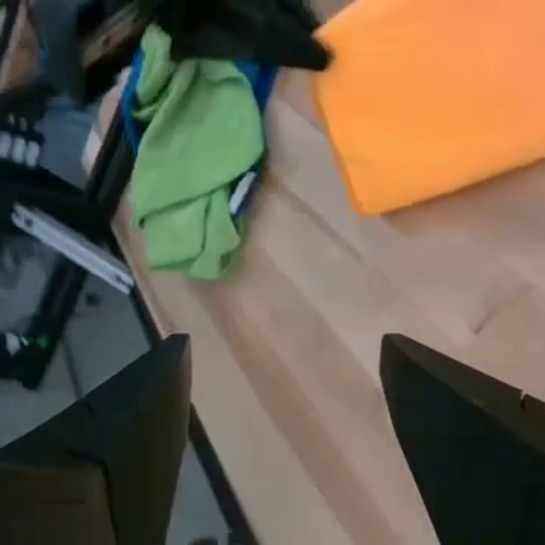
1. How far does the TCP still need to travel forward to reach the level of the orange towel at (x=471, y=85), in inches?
~5.4 inches
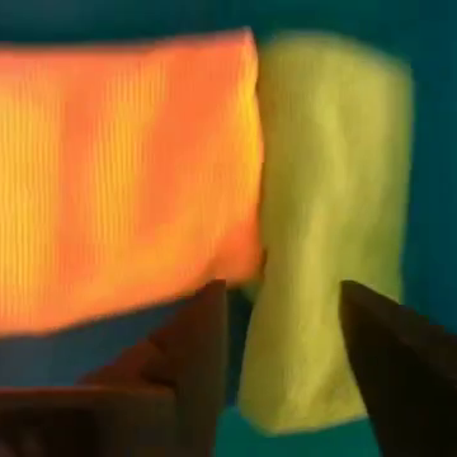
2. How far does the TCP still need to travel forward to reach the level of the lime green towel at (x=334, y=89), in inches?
~3.3 inches
